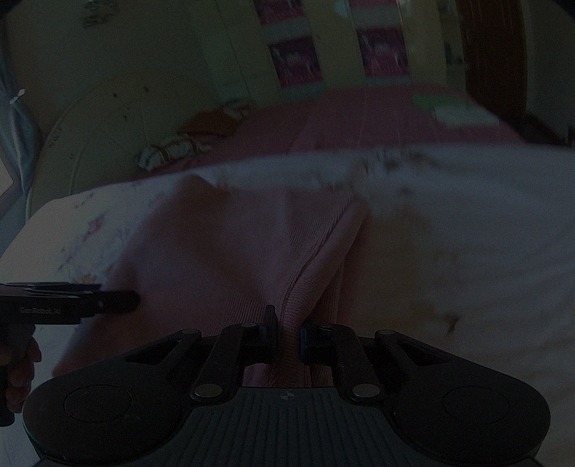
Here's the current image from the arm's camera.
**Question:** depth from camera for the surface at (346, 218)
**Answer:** Maybe 16.8cm.

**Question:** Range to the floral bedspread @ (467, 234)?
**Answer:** Looks like 19.6cm.

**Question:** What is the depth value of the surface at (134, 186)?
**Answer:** Close to 49.3cm.

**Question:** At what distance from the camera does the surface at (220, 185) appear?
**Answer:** Roughly 37.2cm from the viewpoint.

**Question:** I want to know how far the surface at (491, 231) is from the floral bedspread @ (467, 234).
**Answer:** Straight line: 2.6cm.

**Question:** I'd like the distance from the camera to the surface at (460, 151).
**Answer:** Around 27.9cm.

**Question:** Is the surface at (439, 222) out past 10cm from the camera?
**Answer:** yes

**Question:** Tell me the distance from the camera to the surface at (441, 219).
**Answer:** Its depth is about 21.6cm.

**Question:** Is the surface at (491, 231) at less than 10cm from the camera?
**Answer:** no

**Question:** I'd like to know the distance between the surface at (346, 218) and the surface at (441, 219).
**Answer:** Somewhere around 11.4cm.

